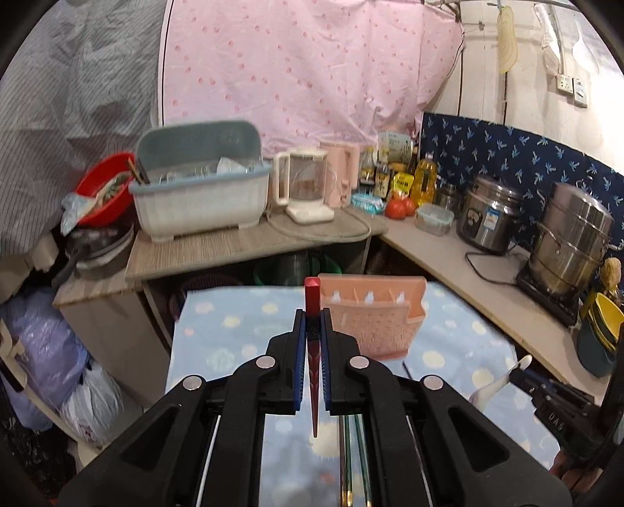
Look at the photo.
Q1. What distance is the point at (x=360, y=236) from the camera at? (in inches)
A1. 27.3 in.

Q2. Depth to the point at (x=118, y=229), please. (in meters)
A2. 0.555 m.

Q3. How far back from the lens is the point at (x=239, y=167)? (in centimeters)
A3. 72.0 cm.

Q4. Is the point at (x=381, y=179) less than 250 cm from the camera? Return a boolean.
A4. True

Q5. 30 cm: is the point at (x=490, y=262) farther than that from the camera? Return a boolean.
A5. True

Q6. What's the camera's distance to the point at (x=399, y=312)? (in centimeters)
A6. 34.1 cm.

